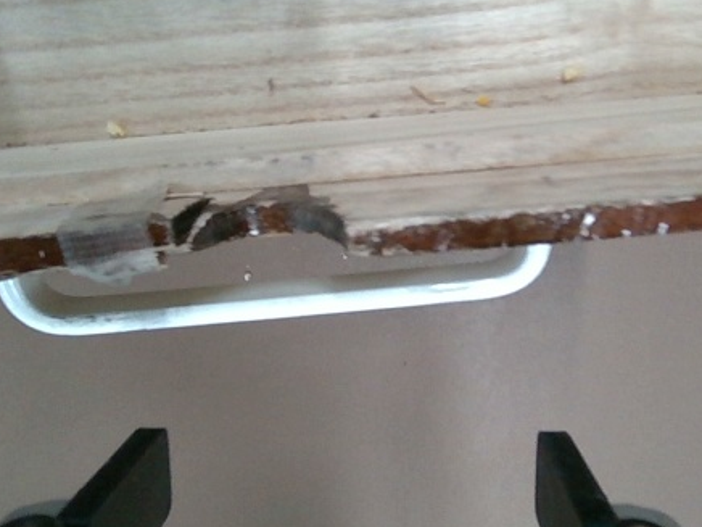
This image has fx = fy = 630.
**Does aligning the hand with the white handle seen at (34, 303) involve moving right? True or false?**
false

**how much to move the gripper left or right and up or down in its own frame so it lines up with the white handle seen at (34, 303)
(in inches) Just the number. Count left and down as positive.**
[4.4, -1.3]

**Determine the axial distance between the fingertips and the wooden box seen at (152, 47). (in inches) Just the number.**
2.9

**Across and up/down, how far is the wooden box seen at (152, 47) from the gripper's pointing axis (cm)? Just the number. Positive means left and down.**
[7.8, -12.3]

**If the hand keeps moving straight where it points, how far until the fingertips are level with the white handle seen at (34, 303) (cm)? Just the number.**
5.1

